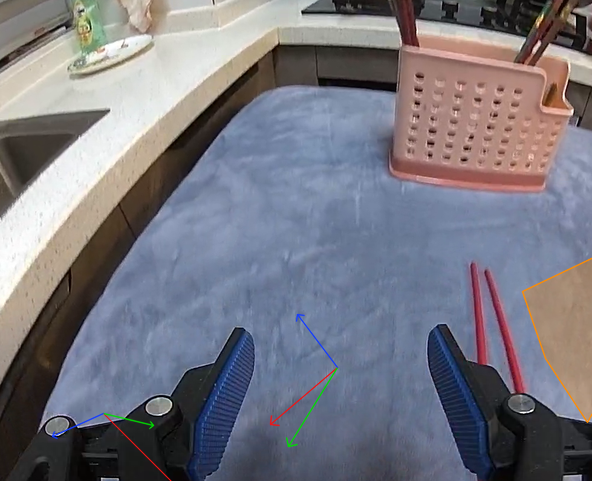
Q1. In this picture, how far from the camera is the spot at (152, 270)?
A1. I'd estimate 32.2 cm.

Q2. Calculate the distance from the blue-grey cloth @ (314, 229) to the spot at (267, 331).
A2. The distance is about 10.9 cm.

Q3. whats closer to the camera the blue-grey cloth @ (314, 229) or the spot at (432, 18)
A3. The blue-grey cloth @ (314, 229) is closer.

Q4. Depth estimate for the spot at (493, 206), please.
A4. Estimated at 34.3 cm.

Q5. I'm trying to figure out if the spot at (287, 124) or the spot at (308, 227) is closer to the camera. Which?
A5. That's the spot at (308, 227).

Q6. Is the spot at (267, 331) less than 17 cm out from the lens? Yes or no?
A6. No.

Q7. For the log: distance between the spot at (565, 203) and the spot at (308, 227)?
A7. Roughly 29.1 cm.

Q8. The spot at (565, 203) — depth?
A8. About 33.6 cm from the camera.

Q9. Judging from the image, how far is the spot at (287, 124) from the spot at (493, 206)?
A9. Roughly 27.9 cm.

